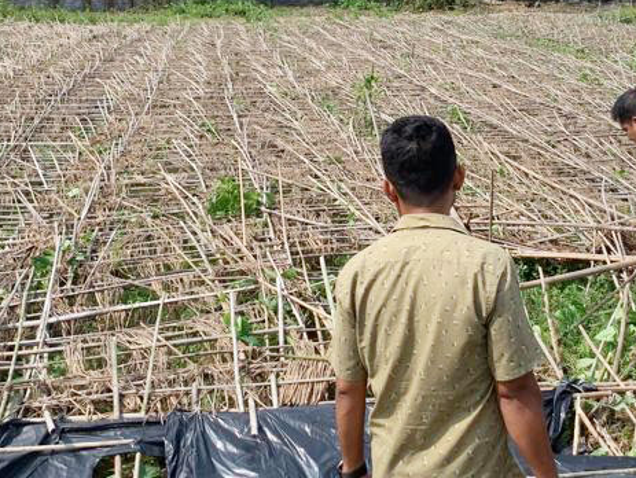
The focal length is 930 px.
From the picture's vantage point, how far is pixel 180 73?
1162cm

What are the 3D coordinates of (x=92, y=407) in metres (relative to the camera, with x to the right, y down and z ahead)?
(-0.91, 0.68, 4.06)

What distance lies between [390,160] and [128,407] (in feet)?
7.90

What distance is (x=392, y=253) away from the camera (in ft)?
6.39

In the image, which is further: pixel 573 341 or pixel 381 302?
pixel 573 341

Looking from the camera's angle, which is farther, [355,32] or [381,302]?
[355,32]

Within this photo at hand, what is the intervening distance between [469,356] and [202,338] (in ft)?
8.53

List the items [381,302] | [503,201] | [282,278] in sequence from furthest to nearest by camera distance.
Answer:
1. [503,201]
2. [282,278]
3. [381,302]

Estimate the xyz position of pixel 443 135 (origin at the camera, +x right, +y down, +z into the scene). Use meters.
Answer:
(0.27, -0.22, 1.98)

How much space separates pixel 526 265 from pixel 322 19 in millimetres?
16048

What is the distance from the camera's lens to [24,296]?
4.94 m

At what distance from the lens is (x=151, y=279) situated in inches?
203

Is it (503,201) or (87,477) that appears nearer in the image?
(87,477)

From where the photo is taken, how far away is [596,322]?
4.56 m

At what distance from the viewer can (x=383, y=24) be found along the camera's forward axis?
18504 millimetres

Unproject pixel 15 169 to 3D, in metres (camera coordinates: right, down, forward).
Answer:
(-2.21, -0.53, 7.21)

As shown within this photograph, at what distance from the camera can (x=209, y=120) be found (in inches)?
347

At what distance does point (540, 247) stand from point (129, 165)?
343 centimetres

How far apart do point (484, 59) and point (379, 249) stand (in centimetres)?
1087

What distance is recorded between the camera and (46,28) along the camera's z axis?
18.2 m

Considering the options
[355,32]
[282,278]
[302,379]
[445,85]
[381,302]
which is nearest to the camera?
[381,302]

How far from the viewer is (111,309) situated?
4667mm

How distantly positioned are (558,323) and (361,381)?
2683 mm
